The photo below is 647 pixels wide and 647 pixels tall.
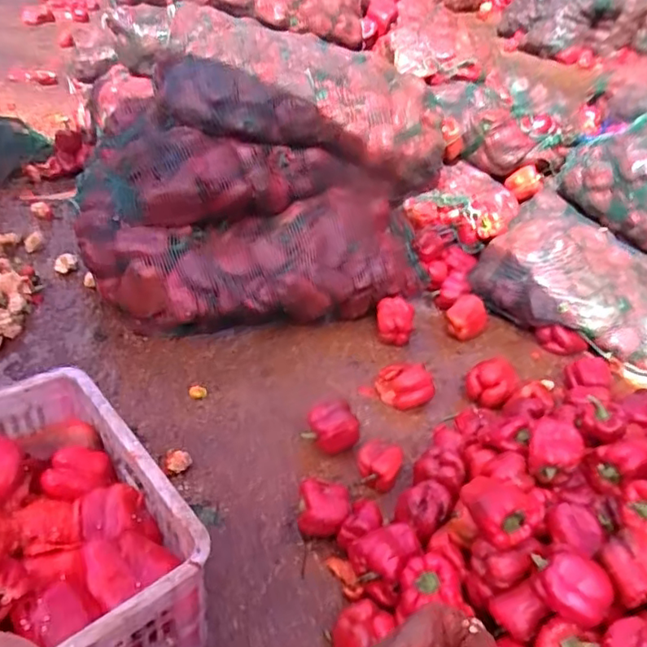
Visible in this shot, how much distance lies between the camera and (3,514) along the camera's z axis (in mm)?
630

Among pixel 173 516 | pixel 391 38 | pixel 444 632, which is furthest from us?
pixel 391 38

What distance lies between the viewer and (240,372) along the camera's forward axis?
1274mm

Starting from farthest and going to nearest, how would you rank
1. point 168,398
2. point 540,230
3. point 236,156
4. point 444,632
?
point 540,230 → point 236,156 → point 168,398 → point 444,632

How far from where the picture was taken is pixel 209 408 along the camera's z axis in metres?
1.16

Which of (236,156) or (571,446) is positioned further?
(236,156)

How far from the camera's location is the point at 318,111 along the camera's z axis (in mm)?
1410

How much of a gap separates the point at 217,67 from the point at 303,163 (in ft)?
0.96

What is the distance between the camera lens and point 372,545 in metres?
0.85

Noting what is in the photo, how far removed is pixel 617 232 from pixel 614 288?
0.652ft

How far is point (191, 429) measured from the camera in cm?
111.3

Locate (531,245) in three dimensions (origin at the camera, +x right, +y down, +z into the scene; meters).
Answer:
(0.509, -0.191, 1.480)

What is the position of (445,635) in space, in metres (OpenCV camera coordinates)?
(0.058, 0.148, 0.279)

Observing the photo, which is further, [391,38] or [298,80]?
[391,38]

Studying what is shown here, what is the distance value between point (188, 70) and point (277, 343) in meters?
0.71

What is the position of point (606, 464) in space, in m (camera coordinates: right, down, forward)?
(0.418, 0.209, 0.886)

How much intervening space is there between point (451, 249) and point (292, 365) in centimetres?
61.6

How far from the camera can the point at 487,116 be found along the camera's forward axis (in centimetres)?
171.6

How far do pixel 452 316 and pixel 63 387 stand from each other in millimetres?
929

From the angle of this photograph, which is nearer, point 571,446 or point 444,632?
point 444,632

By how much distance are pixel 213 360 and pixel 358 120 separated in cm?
68.6

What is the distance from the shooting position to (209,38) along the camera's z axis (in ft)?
4.76

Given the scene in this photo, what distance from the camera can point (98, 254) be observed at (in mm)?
1336
